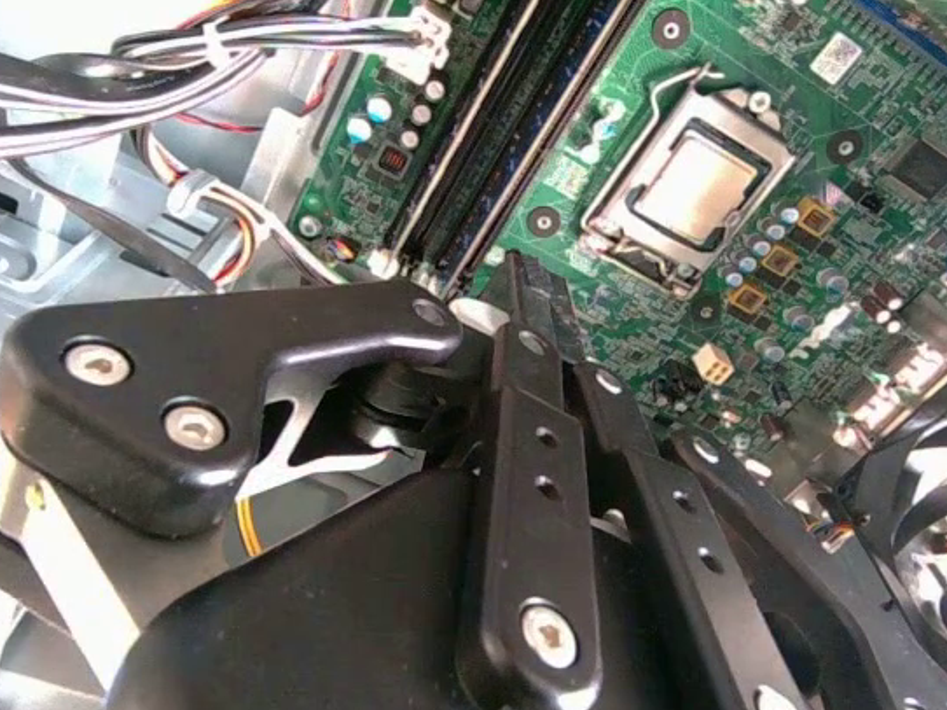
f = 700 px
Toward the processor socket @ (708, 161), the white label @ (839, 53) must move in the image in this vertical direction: down.
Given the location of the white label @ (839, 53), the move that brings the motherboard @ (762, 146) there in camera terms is 2.0 centimeters right, 2.7 centimeters up and 1.2 centimeters back.
